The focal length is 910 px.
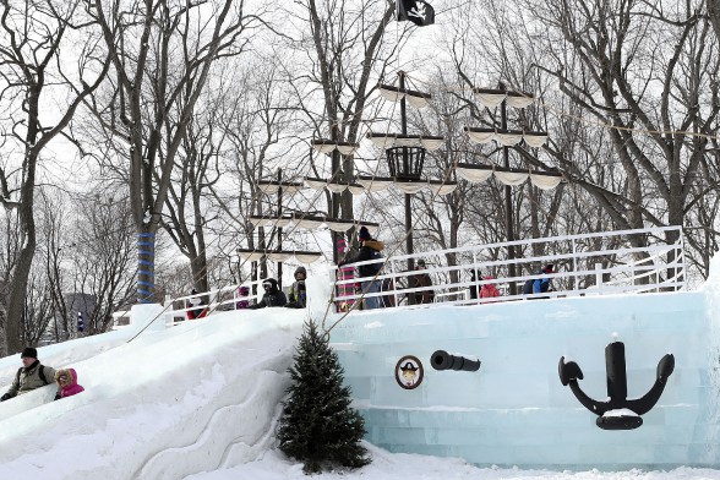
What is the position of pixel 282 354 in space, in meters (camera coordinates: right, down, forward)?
(-1.23, 1.82, 14.44)

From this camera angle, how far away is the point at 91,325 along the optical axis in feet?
138

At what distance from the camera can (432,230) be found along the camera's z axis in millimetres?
38054

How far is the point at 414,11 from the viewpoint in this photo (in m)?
22.0

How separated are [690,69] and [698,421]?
55.3 feet

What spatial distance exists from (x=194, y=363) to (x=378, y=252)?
5.12 metres

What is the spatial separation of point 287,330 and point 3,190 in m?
17.2

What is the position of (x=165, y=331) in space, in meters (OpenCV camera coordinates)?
(-3.95, 1.87, 18.70)

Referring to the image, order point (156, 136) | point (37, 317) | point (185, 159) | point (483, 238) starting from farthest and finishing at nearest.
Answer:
point (37, 317), point (483, 238), point (185, 159), point (156, 136)

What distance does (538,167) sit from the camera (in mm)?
23390

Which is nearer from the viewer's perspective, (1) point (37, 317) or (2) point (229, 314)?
(2) point (229, 314)

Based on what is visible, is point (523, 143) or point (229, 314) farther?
point (523, 143)

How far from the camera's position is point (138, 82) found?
25760 millimetres

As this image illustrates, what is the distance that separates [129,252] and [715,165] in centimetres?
2690

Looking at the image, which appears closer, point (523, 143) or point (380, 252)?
point (380, 252)

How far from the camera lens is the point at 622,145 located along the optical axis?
944 inches

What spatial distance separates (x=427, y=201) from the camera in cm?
3676

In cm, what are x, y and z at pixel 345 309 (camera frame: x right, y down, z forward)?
(-23, 113, 1485)

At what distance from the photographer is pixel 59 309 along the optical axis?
43404 mm

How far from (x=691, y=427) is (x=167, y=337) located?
32.2 ft

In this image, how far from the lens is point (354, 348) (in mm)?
14472

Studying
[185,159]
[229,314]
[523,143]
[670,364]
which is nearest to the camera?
[670,364]

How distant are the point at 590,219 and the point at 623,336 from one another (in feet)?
78.0
